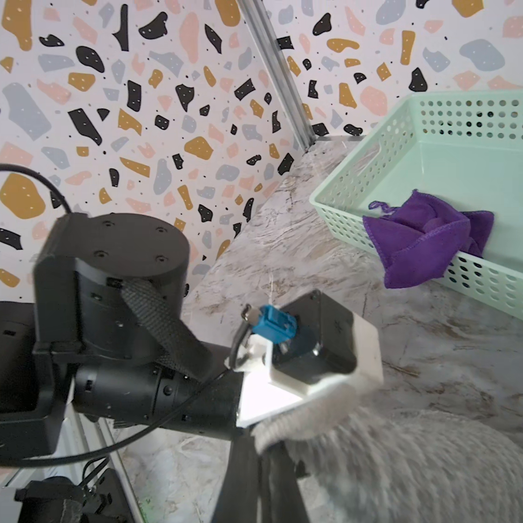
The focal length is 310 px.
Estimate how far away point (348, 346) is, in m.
0.14
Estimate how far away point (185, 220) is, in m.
0.67
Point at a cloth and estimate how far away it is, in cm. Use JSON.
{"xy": [420, 234], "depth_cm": 34.2}
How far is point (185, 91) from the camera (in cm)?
60.2
